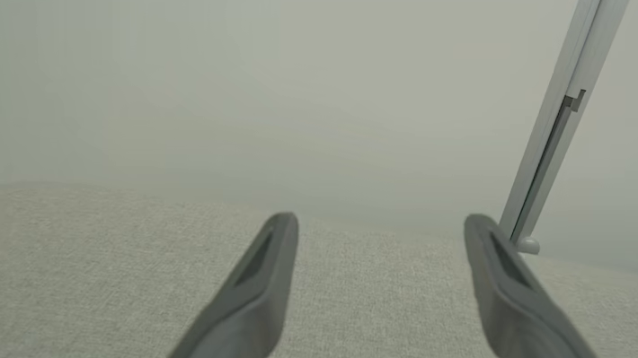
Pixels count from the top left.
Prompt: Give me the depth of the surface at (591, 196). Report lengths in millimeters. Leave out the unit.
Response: 675

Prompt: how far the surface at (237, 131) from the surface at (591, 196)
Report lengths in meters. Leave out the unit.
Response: 0.598

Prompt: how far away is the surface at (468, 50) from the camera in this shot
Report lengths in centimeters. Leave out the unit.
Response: 62.7

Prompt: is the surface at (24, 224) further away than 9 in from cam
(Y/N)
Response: Y

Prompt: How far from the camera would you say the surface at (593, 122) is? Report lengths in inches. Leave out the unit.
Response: 24.8

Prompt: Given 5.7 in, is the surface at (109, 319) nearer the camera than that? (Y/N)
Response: N

